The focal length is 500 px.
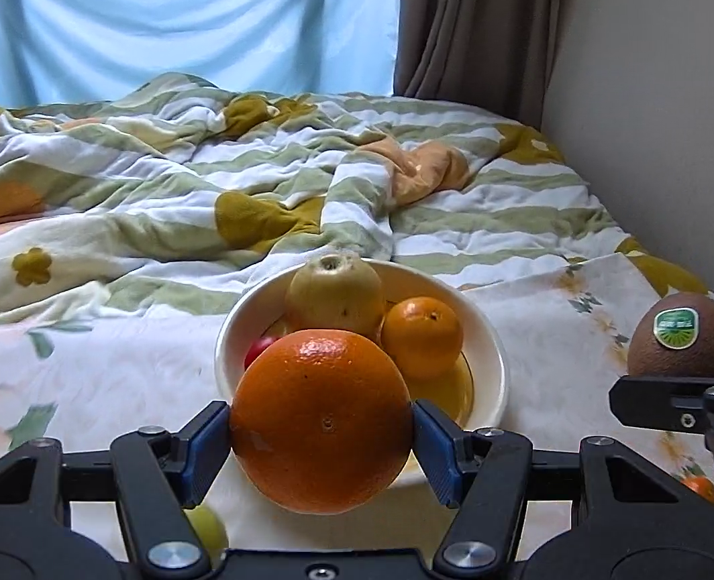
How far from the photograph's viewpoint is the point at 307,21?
1.315m

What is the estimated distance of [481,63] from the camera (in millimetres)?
1333

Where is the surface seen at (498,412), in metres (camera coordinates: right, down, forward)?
(0.089, 0.076, 0.297)

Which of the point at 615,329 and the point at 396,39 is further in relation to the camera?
the point at 396,39

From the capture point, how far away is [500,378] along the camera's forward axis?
0.320m

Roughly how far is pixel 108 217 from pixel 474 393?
0.605 meters

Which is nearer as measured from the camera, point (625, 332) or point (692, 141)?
point (625, 332)

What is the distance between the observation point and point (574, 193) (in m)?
0.925

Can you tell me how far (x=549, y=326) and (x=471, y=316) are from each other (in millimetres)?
94

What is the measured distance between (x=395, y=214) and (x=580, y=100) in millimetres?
708

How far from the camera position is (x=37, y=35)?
111.4cm

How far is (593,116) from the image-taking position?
1124mm

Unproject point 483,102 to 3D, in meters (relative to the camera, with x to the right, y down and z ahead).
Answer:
(0.389, -0.567, 1.412)

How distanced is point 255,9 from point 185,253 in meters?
0.932

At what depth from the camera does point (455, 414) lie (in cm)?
32.8

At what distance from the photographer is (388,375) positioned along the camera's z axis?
0.135m

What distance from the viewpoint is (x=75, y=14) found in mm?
1115

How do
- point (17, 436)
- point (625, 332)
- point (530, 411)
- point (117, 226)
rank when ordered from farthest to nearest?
point (117, 226), point (625, 332), point (530, 411), point (17, 436)

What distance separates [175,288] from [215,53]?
96.4cm

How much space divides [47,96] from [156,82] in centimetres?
44.0

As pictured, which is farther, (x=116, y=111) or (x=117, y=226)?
(x=116, y=111)

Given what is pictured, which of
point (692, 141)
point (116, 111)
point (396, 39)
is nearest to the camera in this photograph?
point (692, 141)

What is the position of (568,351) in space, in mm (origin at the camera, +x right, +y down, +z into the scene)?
(177, 51, 390)
